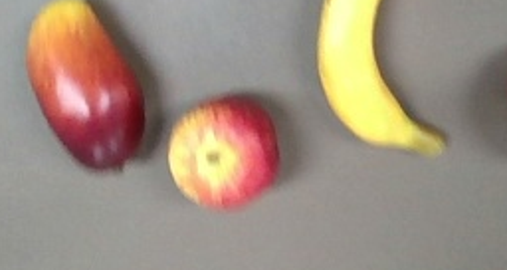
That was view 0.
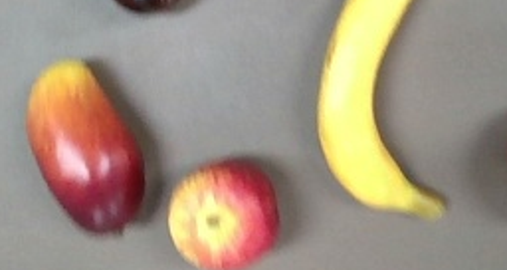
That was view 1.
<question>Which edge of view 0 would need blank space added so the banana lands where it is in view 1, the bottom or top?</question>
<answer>top</answer>
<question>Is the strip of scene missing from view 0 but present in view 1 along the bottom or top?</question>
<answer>top</answer>
